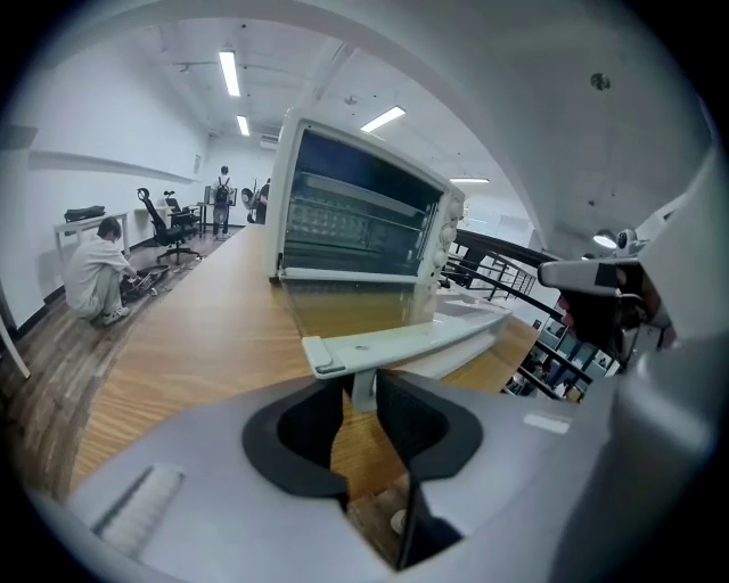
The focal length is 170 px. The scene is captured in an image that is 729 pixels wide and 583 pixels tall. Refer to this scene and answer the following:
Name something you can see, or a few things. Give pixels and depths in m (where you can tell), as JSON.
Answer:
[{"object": "white toaster oven", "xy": [359, 218], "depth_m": 0.326}, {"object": "person", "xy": [97, 274]}]

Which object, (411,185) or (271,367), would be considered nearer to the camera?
(271,367)

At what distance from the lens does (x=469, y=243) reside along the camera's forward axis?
3.197 feet

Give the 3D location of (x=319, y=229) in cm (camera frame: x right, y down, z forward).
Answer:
(-7.6, -10.8, 30.2)

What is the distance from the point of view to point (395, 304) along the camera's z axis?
0.959ft

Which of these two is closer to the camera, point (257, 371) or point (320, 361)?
point (320, 361)

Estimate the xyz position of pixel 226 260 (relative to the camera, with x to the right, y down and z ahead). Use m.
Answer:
(-0.299, -0.062, 0.321)

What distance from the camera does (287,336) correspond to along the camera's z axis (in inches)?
6.65

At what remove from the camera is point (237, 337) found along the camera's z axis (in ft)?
0.480

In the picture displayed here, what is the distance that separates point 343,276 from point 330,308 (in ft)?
0.279

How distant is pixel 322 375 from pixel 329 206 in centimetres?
28.3

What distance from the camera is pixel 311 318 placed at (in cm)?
21.1

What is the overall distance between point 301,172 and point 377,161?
0.130 metres

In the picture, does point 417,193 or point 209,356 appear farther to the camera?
point 417,193

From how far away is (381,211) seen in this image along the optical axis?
0.336 meters

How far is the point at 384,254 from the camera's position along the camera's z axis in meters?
0.402

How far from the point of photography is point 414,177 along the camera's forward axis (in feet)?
0.966

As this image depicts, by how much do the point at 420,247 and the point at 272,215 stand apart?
0.330 metres
